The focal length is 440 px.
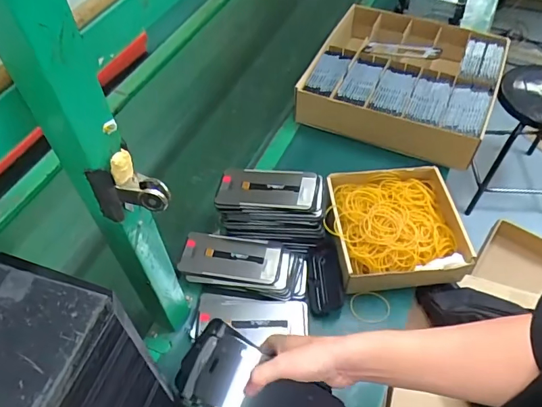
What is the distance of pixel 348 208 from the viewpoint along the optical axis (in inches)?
28.05

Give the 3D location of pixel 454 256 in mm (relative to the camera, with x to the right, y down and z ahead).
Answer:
(270, 78, 653)

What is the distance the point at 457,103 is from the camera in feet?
2.837

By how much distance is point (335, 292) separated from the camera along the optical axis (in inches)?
27.27

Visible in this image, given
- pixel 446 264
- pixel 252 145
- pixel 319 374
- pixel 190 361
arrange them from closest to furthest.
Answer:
1. pixel 319 374
2. pixel 190 361
3. pixel 446 264
4. pixel 252 145

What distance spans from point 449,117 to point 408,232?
29.1 centimetres

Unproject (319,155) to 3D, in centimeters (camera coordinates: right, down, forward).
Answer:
(10.1, -9.9, 92.7)

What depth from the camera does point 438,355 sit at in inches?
17.33

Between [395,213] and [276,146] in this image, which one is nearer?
[395,213]

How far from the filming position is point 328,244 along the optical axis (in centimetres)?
70.2

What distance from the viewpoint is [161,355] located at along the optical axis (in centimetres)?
64.9

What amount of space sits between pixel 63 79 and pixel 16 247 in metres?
0.618

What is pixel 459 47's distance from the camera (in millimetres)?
1026

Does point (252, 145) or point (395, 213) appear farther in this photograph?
point (252, 145)

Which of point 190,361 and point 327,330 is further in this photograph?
point 327,330

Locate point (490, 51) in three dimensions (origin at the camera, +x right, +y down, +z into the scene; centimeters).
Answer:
(47.8, -33.2, 96.8)

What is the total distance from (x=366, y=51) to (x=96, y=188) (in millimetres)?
751

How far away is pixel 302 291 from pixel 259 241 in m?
0.109

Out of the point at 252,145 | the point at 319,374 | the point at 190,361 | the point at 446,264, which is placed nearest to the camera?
the point at 319,374

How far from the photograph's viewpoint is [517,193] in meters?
1.703

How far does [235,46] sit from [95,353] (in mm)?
907

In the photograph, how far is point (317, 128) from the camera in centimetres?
92.5

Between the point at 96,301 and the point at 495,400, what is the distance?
14.50 inches
